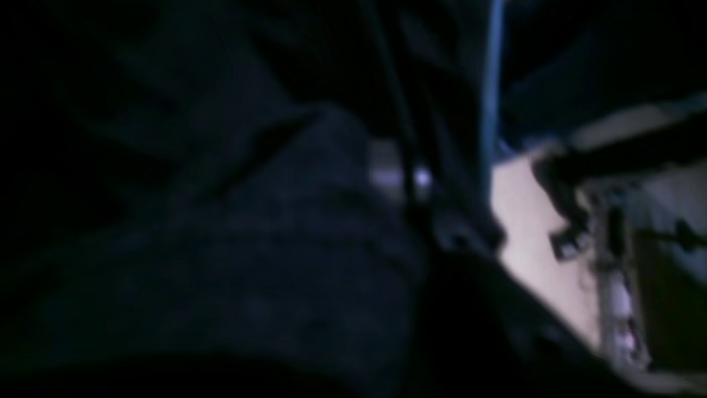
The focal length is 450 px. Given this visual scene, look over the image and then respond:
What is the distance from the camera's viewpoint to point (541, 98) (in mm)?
866

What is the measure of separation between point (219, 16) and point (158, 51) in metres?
0.027

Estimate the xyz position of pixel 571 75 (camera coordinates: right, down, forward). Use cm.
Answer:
(40.0, -22.6, 80.0)

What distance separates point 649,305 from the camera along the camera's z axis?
202.5 cm

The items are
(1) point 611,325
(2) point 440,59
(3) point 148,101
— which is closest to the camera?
(3) point 148,101

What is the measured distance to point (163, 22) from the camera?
6.19 inches

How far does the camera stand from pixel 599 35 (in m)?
0.742

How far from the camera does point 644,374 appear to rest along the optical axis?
180.0 cm

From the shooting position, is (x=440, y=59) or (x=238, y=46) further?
(x=440, y=59)

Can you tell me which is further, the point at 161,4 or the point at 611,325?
the point at 611,325

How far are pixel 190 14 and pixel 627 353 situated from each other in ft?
6.990

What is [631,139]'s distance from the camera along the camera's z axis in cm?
163.3

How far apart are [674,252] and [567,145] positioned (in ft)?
3.608

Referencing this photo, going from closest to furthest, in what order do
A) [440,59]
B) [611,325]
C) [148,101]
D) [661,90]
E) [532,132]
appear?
1. [148,101]
2. [440,59]
3. [661,90]
4. [532,132]
5. [611,325]

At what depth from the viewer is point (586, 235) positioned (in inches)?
74.57

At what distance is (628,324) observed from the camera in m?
1.837

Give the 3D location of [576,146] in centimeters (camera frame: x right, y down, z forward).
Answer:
(94.4, -22.2, 184.1)

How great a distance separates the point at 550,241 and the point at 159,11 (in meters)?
1.807

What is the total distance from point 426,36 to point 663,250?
2.620 metres

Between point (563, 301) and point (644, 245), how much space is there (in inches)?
32.21

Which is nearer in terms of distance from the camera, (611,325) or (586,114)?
(586,114)

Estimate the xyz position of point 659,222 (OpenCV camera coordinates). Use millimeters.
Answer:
(1669, 130, 2328)

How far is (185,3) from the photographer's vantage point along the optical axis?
162mm
